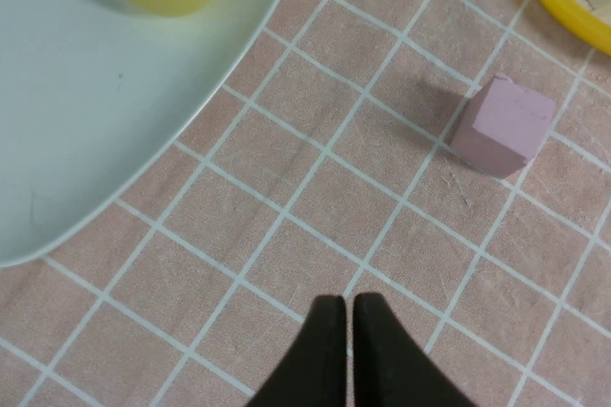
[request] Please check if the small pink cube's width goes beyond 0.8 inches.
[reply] Yes
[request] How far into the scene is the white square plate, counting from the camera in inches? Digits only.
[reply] 11.4
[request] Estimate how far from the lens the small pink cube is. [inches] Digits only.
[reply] 11.2
